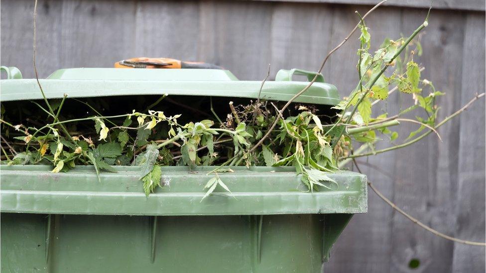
> Can you tell how far the bin handle near (291, 72) is from the camera, in inches? A rough figure will do. Spell it out.
Thirty-eight inches.
> Give an estimate of the distance between the nettle leaf near (148, 159) and the bin handle near (291, 72). Report lengths in inches. A rough figure will do. Spell it out.
Ten inches.
> Which of the two, the nettle leaf near (148, 159) or the orange and black object, is further from the camera?
The orange and black object.
> The spot at pixel (466, 112) farther than the spot at pixel (213, 225) by, in inches? A rough figure will do. Spell it out.
Twenty-three inches.
> Tell me by how much the spot at pixel (373, 193) is farther from the camera than the spot at pixel (201, 216). Report lengths in inches. A rough figure will do. Spell it out.
Twenty-three inches.
> What's the spatial distance between the spot at pixel (213, 225) and the orange and black object near (162, 63), in inches? A rough figure will do. Spell it out.
Fourteen inches.
